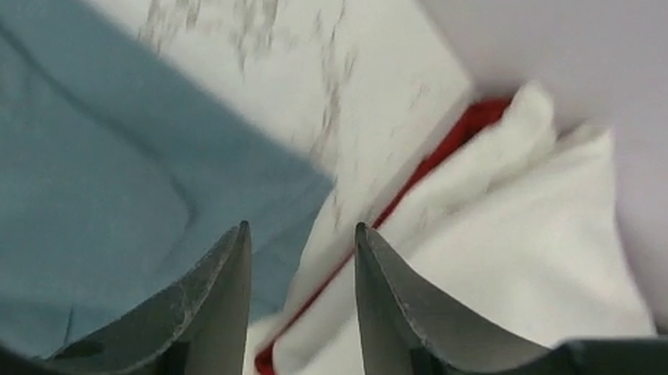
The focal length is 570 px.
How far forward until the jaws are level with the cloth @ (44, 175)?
7.1 centimetres more.
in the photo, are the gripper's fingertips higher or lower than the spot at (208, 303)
In the photo, the gripper's fingertips appear higher than the spot at (208, 303).
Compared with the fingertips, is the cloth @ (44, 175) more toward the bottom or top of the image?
The cloth @ (44, 175) is closer to the top edge than the fingertips.
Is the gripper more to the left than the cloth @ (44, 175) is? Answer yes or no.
no
